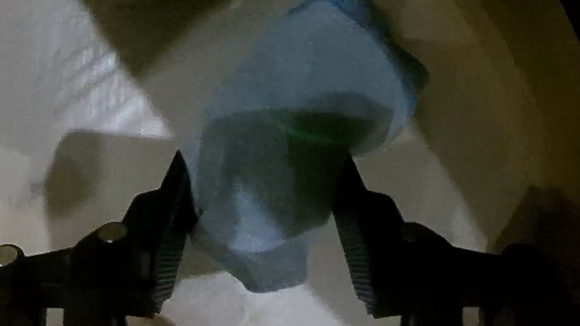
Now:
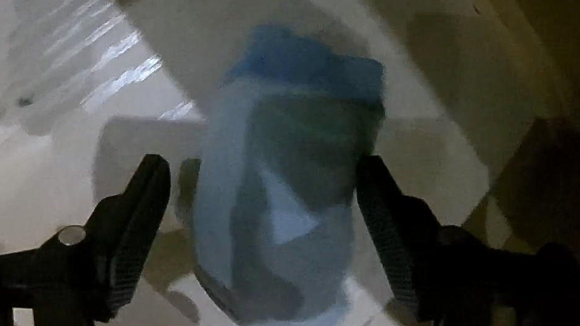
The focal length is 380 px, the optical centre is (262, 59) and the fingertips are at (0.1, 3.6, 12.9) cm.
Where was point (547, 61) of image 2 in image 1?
[542, 122]
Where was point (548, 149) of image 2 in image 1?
[542, 214]
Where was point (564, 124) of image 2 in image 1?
[558, 190]
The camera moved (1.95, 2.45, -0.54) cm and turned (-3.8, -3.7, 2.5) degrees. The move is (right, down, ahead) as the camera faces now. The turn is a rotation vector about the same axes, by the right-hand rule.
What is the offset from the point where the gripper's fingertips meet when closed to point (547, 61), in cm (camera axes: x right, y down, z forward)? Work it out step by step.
Same point in image 1: (542, 122)
Lens distortion: too large to triangulate
Depth ≈ 18.1 cm
Right of the camera ≈ 17.2 cm
Down from the camera ≈ 0.1 cm
Offset = (right, down, depth) - fingertips = (17.2, 0.1, 18.1) - (0.1, 3.6, 12.9) = (17.1, -3.5, 5.2) cm
Would closing now pinch that exact spot? no
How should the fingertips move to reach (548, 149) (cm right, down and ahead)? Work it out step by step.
Same point in image 1: (542, 214)
Lens distortion: too large to triangulate
Depth ≈ 19.3 cm
Right of the camera ≈ 19.0 cm
Down from the camera ≈ 6.0 cm
Offset = (right, down, depth) - fingertips = (19.0, 6.0, 19.3) - (0.1, 3.6, 12.9) = (18.9, 2.4, 6.4) cm
Would closing now pinch that exact spot? no
